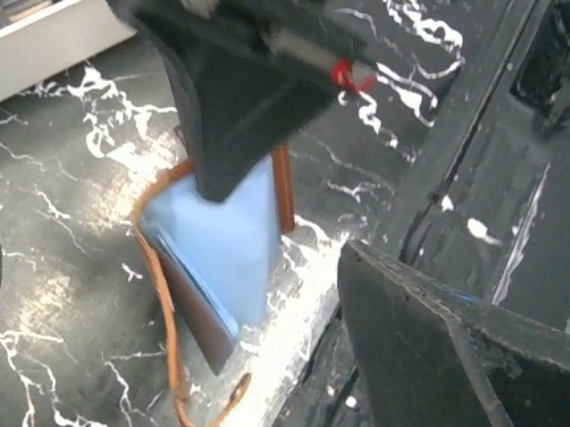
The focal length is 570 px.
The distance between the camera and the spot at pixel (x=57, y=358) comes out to 34.8 cm.
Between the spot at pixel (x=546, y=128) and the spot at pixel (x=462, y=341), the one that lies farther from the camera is the spot at pixel (x=546, y=128).
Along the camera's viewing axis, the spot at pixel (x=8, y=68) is 35.2 cm out.
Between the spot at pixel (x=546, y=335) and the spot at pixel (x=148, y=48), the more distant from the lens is the spot at pixel (x=148, y=48).
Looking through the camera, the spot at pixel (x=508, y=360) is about 8.3 cm away.
